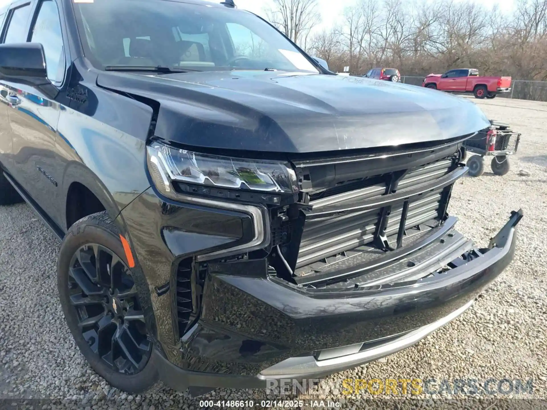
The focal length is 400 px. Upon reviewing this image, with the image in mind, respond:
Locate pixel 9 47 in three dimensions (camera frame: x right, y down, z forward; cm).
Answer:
(-139, -83, 209)

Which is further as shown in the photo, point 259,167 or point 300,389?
point 300,389

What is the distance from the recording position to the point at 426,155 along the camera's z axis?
1756 millimetres

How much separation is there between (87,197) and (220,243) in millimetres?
1124

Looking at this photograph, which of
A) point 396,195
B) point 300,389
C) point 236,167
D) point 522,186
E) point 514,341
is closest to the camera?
point 236,167

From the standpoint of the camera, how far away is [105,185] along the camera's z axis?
1622 mm

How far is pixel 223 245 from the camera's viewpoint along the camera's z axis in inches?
51.5

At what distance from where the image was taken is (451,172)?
6.90 ft

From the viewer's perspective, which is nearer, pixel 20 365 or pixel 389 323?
pixel 389 323

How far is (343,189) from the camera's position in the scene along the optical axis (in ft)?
5.28

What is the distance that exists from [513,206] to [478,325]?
293 cm

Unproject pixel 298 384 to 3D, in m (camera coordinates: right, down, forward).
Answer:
(0.12, 0.90, 1.98)

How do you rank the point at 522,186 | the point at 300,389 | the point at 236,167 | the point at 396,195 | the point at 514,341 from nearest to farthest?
the point at 236,167 < the point at 396,195 < the point at 300,389 < the point at 514,341 < the point at 522,186

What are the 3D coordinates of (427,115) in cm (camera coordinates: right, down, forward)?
(67, -39, 172)

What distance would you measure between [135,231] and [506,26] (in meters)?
50.5

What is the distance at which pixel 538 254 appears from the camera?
360 cm

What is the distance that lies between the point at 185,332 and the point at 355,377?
1156mm

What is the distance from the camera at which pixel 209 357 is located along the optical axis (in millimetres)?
1410

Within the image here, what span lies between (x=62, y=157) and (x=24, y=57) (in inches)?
23.7

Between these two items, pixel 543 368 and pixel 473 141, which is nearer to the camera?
pixel 543 368

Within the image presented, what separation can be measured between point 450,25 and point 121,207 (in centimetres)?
5358

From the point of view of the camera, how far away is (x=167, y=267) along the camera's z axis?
137cm

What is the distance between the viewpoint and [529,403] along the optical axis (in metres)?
2.01
